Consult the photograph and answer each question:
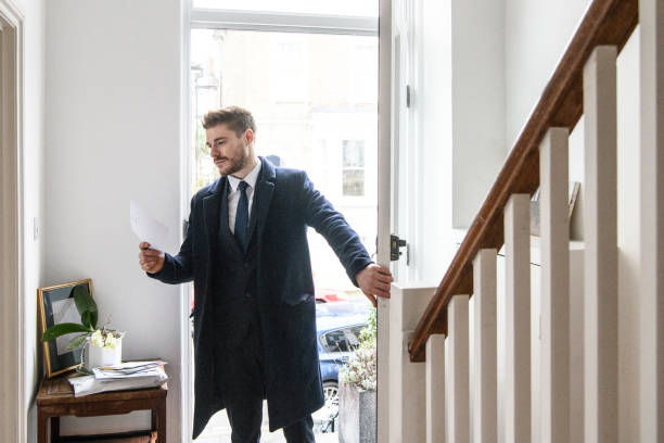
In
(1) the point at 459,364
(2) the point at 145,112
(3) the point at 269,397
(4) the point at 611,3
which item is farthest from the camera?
(2) the point at 145,112

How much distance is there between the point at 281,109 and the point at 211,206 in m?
0.82

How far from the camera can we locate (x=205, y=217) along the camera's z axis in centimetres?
215

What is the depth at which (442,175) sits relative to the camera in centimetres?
251

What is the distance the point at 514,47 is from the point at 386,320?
1491 mm

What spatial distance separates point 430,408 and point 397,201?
63.2 inches

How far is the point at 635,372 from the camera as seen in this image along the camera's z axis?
158cm

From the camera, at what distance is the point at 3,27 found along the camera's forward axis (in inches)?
76.6

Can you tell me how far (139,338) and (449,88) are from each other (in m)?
1.75

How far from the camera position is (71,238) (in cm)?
246

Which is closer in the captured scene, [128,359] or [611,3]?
[611,3]

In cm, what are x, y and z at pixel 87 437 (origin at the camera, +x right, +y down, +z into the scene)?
(-107, 94, 247)

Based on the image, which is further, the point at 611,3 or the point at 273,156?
the point at 273,156

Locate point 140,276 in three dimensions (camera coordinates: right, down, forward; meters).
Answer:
(-0.85, 0.24, 2.51)

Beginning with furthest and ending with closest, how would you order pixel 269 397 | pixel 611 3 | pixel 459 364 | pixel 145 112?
pixel 145 112 > pixel 269 397 > pixel 459 364 > pixel 611 3

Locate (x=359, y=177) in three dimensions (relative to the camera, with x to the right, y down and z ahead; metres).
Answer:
(0.14, -0.22, 2.84)

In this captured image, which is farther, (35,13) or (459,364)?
(35,13)

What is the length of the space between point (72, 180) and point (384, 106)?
68.6 inches

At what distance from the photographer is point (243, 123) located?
2.18 metres

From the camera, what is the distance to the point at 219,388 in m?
2.14

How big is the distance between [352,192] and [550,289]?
2.04 metres

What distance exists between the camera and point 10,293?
1.98 m

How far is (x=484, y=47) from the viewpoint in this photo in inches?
95.3
